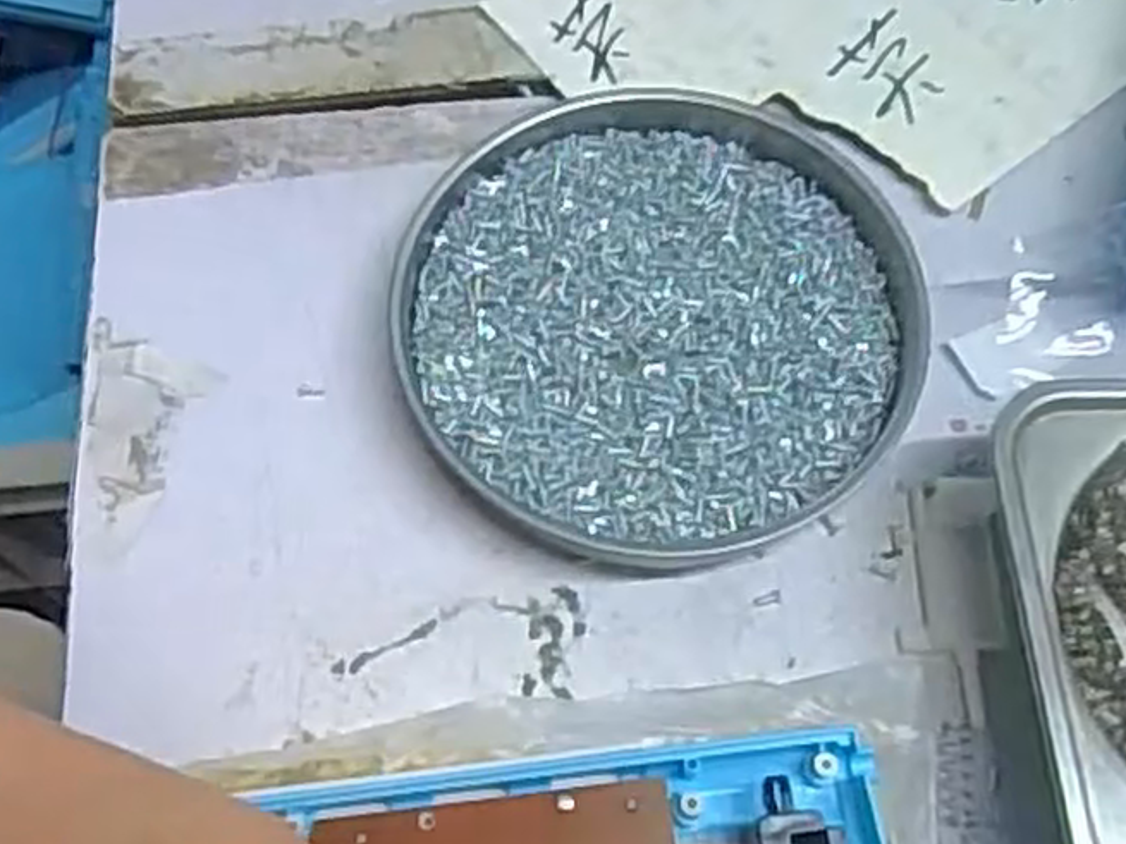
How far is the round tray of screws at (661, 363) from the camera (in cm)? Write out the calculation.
Endpoints: (387, 333), (931, 333)
Physical span ≈ 14.9 cm
Span in the image = 931 - 387 = 544 px
Focal length ≈ 1260 px
Distance from the camera = focal length × physical span / span in the image = 1260 × 14.9 / 544 = 34.5 cm
